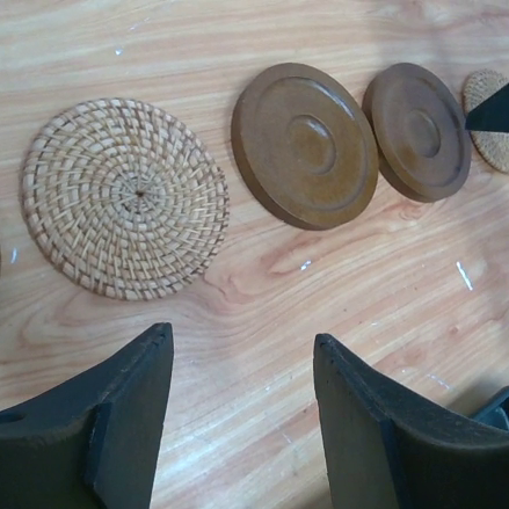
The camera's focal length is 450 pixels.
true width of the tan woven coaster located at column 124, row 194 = 10 centimetres
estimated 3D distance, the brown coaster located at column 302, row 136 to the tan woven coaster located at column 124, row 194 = 12 centimetres
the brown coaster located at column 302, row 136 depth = 29 centimetres
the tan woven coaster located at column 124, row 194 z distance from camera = 23 centimetres
